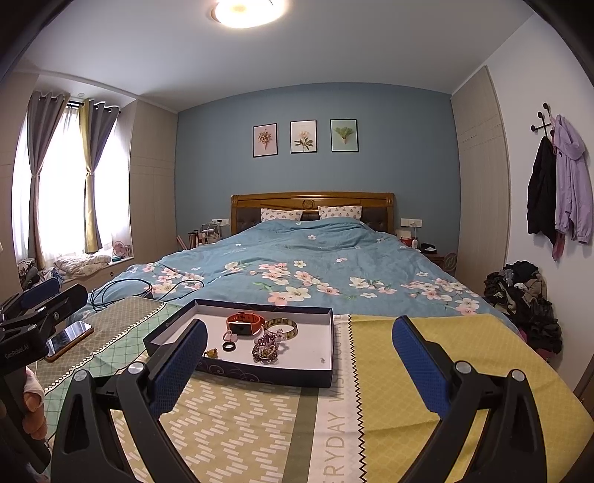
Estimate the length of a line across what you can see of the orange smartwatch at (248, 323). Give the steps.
Actual span ≈ 6.7 cm
Edges: (226, 323), (263, 323)
Span in pixels = 263 − 226 = 37 px
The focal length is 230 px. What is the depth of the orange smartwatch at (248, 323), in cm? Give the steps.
Depth = focal length × actual span / span in pixels = 230 × 6.7 / 37 = 41.6 cm
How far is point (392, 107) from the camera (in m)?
2.038
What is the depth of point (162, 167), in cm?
243.9
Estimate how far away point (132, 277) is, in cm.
92.0
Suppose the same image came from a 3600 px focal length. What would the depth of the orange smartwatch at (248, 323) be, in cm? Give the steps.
Depth = focal length × actual span / span in pixels = 3600 × 6.7 / 37 = 651.9 cm
